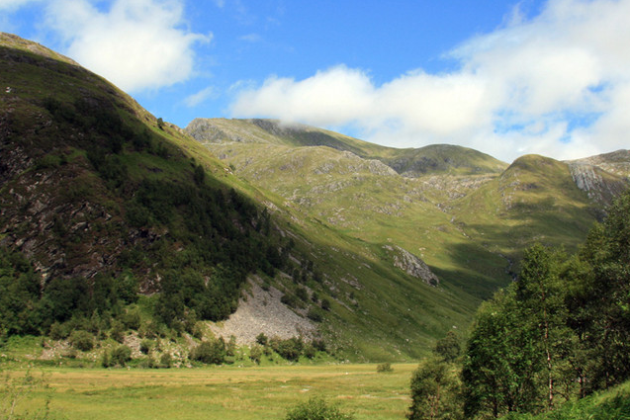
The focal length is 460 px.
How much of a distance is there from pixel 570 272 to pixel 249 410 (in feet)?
168

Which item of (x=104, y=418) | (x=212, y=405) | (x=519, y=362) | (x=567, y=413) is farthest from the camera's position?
(x=212, y=405)

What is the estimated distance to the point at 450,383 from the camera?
51.5 meters

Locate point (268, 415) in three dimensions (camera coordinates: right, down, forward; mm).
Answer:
(-6920, 30916, 70191)

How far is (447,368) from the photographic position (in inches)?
2145

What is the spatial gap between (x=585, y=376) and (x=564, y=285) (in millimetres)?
12038

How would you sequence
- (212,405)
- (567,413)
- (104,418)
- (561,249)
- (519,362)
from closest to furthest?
1. (567,413)
2. (519,362)
3. (561,249)
4. (104,418)
5. (212,405)

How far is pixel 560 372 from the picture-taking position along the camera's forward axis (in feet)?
148

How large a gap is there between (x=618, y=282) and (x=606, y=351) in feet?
25.6

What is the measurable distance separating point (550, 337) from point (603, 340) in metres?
10.5

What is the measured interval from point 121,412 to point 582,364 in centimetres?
5974

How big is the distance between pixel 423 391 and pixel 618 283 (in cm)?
2330

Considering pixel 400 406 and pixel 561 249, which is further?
pixel 400 406

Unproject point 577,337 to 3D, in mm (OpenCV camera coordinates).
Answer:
(27814, 13458, 48684)

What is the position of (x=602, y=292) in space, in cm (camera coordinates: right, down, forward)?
(2968, 840, 4719)

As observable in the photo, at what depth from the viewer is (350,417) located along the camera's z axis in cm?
3444

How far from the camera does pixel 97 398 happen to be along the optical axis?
7624 cm

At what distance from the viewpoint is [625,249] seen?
147 ft

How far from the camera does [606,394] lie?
2924 centimetres

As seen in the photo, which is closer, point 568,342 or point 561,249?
point 568,342

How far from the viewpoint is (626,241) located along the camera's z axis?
4470cm

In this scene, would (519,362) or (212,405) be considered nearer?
(519,362)

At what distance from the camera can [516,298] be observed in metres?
47.6
